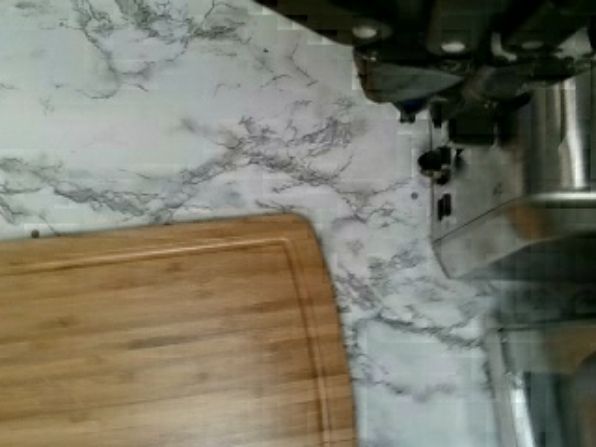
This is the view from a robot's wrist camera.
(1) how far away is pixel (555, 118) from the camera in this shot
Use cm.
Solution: Approximately 29.1 cm
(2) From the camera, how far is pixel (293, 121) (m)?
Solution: Approximately 0.471 m
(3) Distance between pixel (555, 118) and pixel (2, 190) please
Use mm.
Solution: Approximately 391 mm
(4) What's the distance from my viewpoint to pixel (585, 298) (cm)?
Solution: Approximately 45.4 cm
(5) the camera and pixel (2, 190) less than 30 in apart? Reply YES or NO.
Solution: YES
